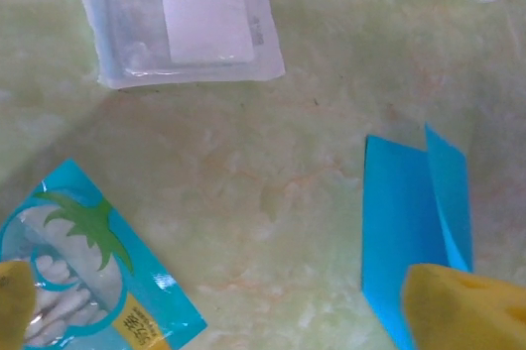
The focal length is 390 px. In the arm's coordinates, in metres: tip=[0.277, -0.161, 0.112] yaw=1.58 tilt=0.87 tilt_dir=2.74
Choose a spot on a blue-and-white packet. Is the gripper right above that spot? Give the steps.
Blue-and-white packet: at (85, 276)
Spot straight below the gripper: (134, 248)
Gap right in the image: about -0.020 m
Gap up in the image: about -0.010 m
Image right, in the arm's axes = (cos(yaw), sin(yaw)) = (cos(1.58), sin(1.58)) = (-0.009, 1.000)
Image up, in the arm's axes = (-sin(yaw), cos(yaw)) = (-1.000, -0.009)
Move = gap right * image right + gap up * image up = -0.020 * (-0.009, 1.000) + (-0.010) * (-1.000, -0.009) = (0.010, -0.020) m
Target = tip + move = (0.277, -0.161) + (0.010, -0.020) = (0.287, -0.181) m
Distance to move = sqrt(0.010^2 + (-0.020)^2) = 0.022 m
Lined up (within 0.02 m)? 0.022 >= 0.02, so no
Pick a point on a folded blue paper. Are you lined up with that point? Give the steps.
Folded blue paper: at (407, 227)
Spot straight below the gripper: (134, 248)
Gap right in the image: about 0.184 m
Gap up in the image: about 0.015 m
Image right, in the arm's axes = (cos(yaw), sin(yaw)) = (cos(1.58), sin(1.58)) = (-0.009, 1.000)
Image up, in the arm's axes = (-sin(yaw), cos(yaw)) = (-1.000, -0.009)
Move = gap right * image right + gap up * image up = 0.184 * (-0.009, 1.000) + 0.015 * (-1.000, -0.009) = (-0.017, 0.184) m
Target = tip + move = (0.277, -0.161) + (-0.017, 0.184) = (0.260, 0.023) m
Distance to move = sqrt((-0.017)^2 + 0.184^2) = 0.185 m
Lined up (within 0.02 m)? 0.185 >= 0.02, so no
